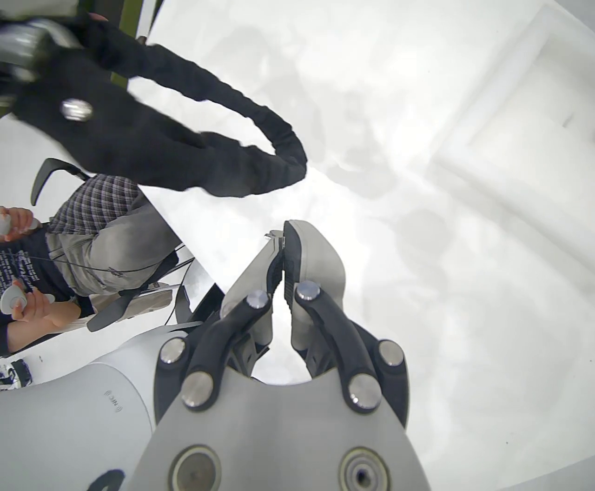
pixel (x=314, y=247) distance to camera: 3.8 inches.
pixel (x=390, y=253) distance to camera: 11.9 inches.
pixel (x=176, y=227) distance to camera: 18.5 inches.
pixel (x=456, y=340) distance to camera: 11.2 inches.
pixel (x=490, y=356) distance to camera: 10.6 inches.
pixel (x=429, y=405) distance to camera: 12.3 inches.
